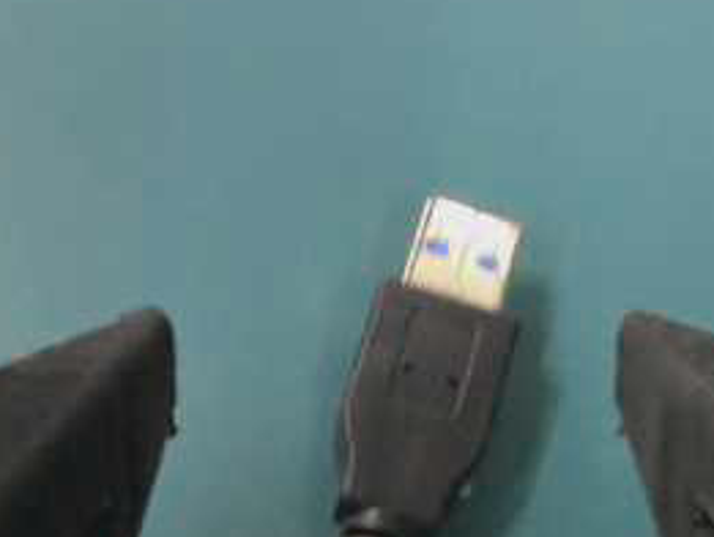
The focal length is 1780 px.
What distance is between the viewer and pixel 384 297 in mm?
203

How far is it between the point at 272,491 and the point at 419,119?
57 millimetres

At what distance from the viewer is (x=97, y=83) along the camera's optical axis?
230mm

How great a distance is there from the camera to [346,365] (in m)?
0.206

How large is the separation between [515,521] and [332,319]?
0.033 m

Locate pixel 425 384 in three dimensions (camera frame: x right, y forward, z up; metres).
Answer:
(0.008, 0.198, -0.013)

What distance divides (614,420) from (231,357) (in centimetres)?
4.4

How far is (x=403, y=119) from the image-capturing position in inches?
8.95

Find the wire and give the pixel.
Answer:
(419, 393)

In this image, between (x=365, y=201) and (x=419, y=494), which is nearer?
(x=419, y=494)

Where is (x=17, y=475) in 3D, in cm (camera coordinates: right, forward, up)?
(-1.9, 9.9, -1.2)

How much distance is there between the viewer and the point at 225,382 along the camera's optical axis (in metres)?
0.204

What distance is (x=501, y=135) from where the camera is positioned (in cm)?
22.6

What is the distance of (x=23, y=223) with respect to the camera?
0.711ft

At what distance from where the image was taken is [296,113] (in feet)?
0.747
